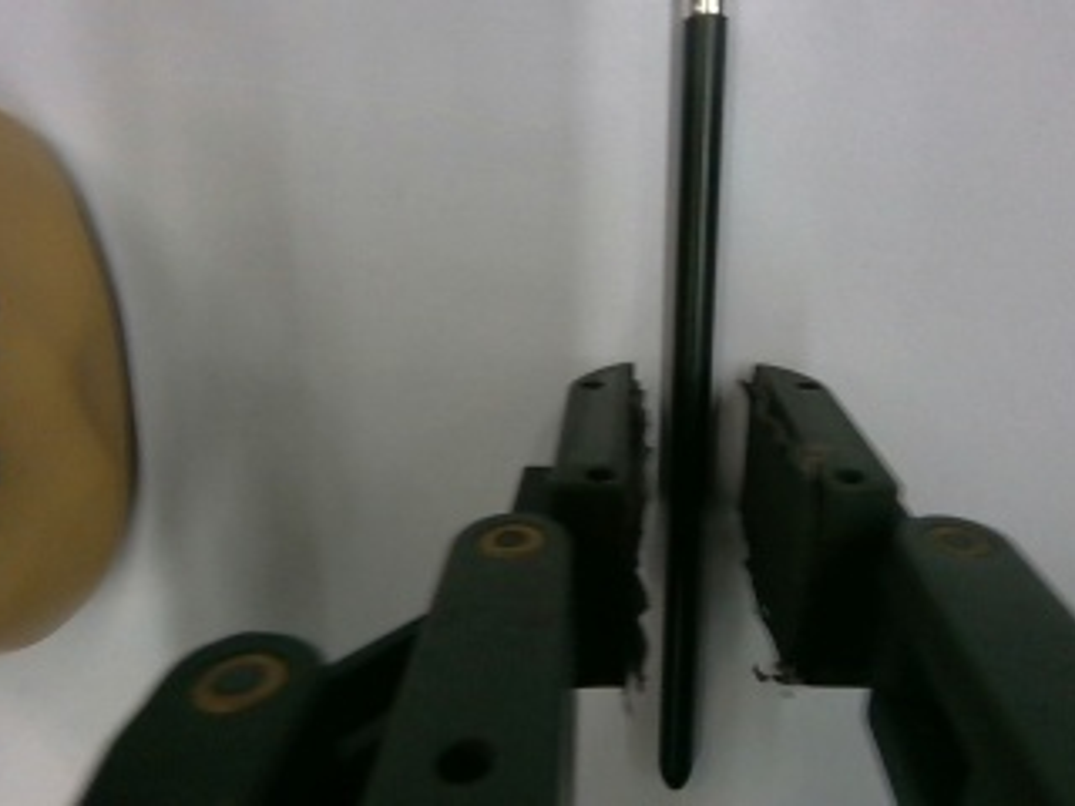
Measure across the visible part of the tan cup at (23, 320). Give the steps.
Actual size: about 7.3 cm
Edge pixels: (23, 129), (23, 643)
Size in the image = 643 - 129 = 514 px
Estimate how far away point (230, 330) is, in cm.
11.1
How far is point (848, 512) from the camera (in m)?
0.070
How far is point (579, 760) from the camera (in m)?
0.123
